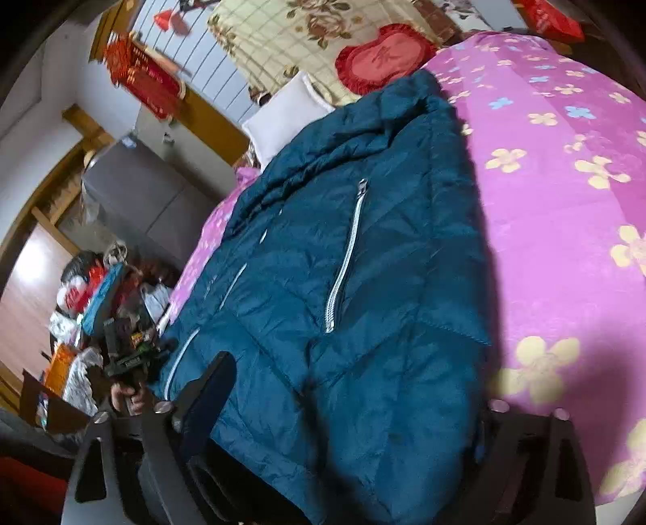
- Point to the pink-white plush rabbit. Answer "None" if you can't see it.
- None
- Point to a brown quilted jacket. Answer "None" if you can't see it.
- None
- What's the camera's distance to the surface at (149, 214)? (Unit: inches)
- ~51.1 inches
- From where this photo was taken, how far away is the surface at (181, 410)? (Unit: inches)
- ~2.6 inches
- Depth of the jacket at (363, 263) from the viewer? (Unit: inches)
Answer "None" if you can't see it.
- ~6.6 inches
